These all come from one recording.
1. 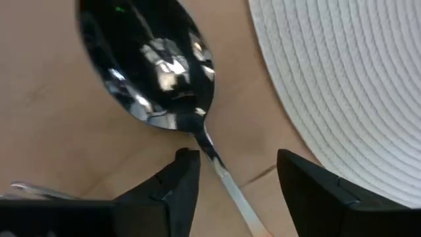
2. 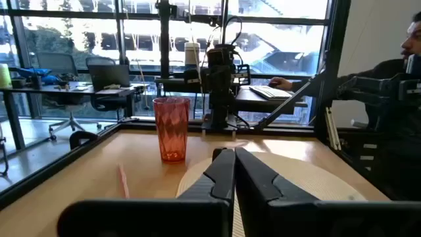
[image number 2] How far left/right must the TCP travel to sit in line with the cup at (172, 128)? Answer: Left by 10.9 centimetres
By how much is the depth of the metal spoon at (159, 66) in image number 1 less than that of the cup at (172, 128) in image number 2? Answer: 42.7 centimetres
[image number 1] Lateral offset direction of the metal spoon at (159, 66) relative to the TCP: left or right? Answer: Left
